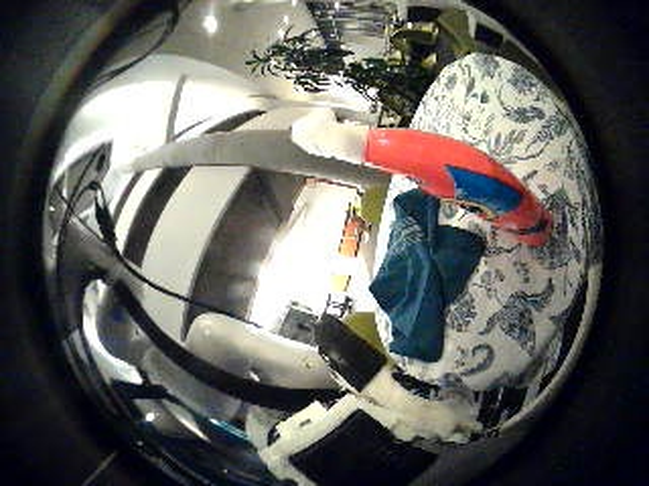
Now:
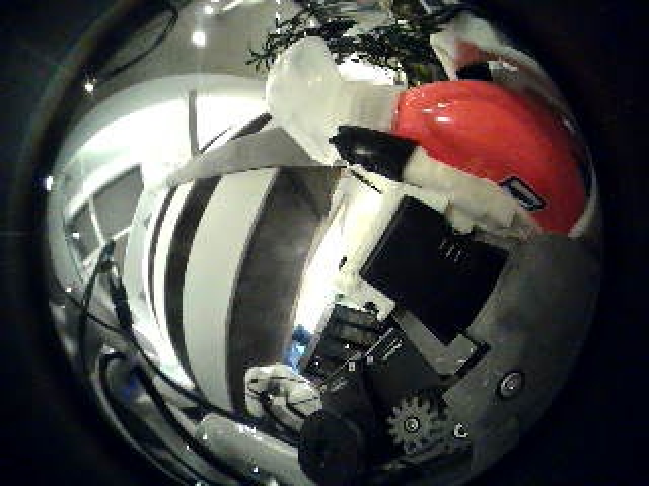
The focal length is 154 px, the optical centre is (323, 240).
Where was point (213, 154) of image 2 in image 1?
[188, 145]
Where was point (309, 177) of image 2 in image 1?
[276, 179]
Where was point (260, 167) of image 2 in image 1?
[233, 164]
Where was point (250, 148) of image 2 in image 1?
[226, 146]
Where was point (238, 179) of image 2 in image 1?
[208, 172]
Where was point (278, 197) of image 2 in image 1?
[245, 195]
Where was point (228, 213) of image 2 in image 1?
[194, 204]
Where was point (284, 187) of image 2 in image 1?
[253, 186]
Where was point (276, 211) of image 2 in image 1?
[242, 208]
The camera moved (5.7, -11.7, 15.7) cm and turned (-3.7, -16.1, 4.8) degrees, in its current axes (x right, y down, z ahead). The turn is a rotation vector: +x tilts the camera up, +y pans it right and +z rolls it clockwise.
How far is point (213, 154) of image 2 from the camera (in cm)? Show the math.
Same point in image 1: (188, 145)
Lens distortion: too large to triangulate
Depth ≈ 213.3 cm
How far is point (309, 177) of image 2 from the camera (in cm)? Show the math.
Same point in image 1: (276, 179)
Lens distortion: small
Without the rotation = (276, 179) rotated by (3.7, 16.1, -4.8) degrees = (315, 173)
Parallax in x = 315 − 309 = 6 px, too small to triangulate
Depth ≈ 249.9 cm
